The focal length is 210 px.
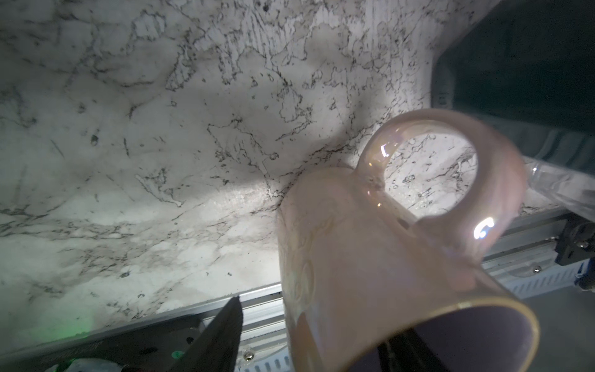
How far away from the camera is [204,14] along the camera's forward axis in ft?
0.364

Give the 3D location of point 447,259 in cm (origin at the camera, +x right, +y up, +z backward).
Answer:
(4.4, -2.0, -6.5)

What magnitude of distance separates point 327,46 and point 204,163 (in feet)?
0.346

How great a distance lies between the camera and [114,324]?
174mm

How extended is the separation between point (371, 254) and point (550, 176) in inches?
9.52

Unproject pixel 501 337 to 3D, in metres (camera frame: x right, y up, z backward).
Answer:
(0.072, -0.051, -0.077)

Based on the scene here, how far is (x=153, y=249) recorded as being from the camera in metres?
0.155

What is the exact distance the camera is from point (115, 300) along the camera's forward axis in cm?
16.5

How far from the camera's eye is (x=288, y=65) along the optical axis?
128 mm

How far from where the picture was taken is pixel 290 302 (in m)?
0.085

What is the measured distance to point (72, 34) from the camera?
0.104 m

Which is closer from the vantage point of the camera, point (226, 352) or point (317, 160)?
point (226, 352)

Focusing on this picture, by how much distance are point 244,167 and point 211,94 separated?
47 mm

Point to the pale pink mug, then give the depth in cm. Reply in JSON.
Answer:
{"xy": [370, 257], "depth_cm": 7.0}

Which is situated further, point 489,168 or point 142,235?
point 142,235

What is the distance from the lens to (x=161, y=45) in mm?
112

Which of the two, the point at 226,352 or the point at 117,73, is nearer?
the point at 226,352

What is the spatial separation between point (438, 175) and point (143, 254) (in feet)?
0.803
